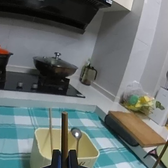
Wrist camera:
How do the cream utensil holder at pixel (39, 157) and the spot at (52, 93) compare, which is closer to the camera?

The cream utensil holder at pixel (39, 157)

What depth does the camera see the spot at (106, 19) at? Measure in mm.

Approximately 1348 mm

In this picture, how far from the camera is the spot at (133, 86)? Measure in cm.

Approximately 111.0 cm

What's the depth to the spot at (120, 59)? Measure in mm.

Approximately 1145 mm

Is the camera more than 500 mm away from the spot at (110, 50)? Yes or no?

Yes

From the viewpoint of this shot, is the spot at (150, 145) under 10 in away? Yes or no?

No

